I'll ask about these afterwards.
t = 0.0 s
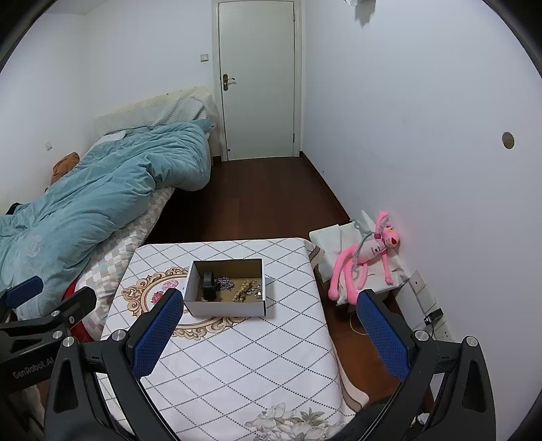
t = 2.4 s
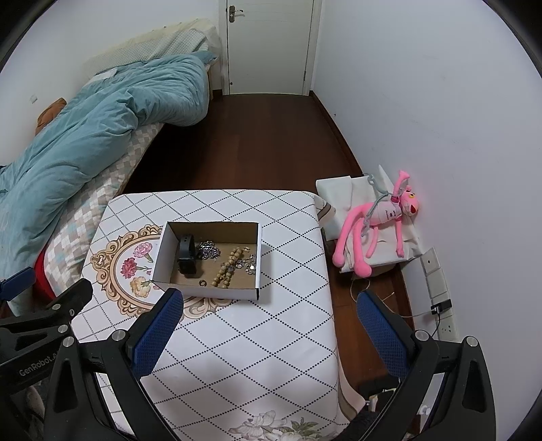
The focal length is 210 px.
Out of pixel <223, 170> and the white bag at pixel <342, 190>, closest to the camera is the white bag at pixel <342, 190>.
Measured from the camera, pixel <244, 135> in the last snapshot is 1.4 m away.
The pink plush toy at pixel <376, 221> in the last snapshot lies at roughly 0.7 m from the camera.
